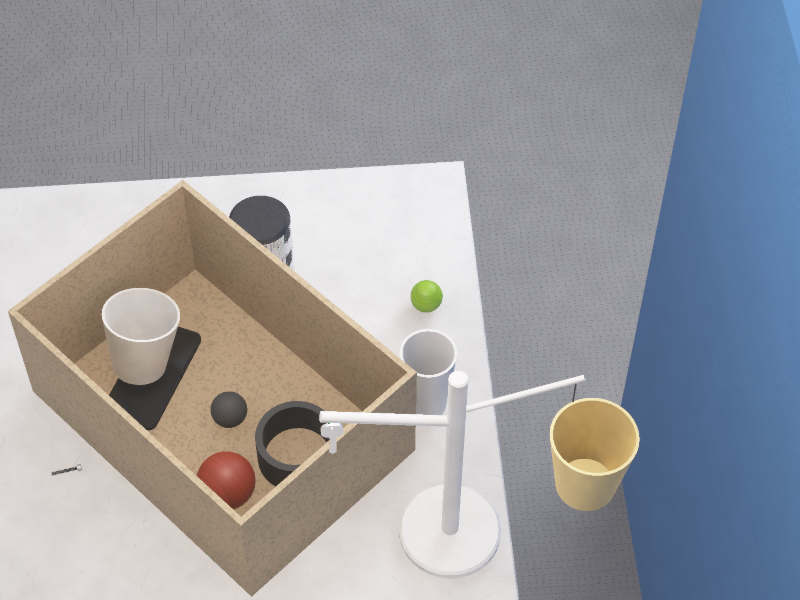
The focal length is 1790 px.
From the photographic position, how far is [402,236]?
225.9 cm

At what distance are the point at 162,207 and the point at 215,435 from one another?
0.894 ft

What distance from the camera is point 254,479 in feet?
6.606

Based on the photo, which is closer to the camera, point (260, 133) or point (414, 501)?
point (414, 501)

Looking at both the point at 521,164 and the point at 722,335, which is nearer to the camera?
the point at 722,335

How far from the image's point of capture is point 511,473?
2940 mm

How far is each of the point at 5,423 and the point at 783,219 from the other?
925mm

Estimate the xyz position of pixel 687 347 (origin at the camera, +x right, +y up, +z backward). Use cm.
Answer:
(37.6, -6.2, -234.6)

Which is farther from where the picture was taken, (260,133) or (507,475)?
(260,133)

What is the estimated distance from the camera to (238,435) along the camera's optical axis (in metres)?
2.091

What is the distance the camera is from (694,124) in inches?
87.38

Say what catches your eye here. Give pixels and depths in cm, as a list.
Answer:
- cup [140, 333]: 213.4 cm

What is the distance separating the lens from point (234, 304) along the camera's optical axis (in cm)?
219.6

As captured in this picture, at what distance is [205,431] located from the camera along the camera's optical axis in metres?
2.094

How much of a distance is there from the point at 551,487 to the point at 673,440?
1.569ft

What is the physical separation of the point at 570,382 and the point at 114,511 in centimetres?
58.1

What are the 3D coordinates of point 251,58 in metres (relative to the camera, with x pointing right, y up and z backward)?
(-0.286, 0.465, -3.454)

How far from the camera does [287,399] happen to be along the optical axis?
6.952 feet
